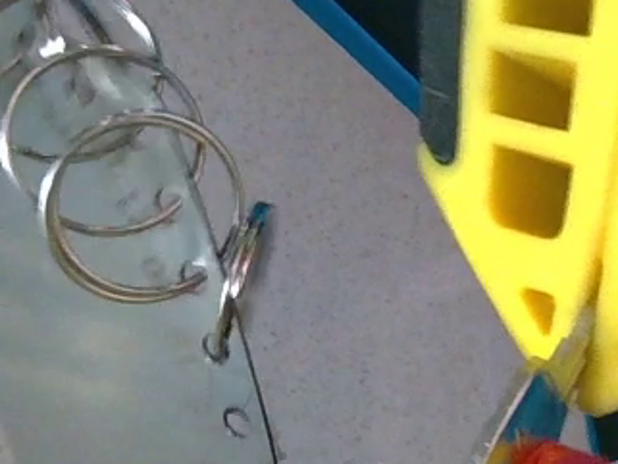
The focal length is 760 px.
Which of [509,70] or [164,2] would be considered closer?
[509,70]

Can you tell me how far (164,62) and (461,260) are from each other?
0.320 meters

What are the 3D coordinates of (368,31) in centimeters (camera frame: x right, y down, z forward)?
(6.3, -20.5, 77.5)

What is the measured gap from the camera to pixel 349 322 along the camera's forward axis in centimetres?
52.0

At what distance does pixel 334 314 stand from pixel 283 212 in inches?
3.05

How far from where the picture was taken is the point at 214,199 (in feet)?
1.582

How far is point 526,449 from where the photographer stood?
8.5 centimetres

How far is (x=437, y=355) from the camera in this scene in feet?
1.915

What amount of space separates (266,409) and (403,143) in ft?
1.122

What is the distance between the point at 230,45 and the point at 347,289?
0.199 m

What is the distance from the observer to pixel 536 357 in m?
0.091

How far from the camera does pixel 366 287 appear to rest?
0.555 metres

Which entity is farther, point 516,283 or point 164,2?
point 164,2

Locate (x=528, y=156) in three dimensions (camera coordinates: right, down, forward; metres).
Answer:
(0.026, -0.009, 0.088)

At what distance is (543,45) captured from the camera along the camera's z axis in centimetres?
7.9

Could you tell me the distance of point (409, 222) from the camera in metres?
0.643

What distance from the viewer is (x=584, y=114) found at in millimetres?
78

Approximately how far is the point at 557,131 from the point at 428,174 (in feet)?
0.062

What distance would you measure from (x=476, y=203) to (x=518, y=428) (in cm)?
2.7

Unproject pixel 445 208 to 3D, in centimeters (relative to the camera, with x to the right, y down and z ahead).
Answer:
(1.7, -0.3, 9.5)
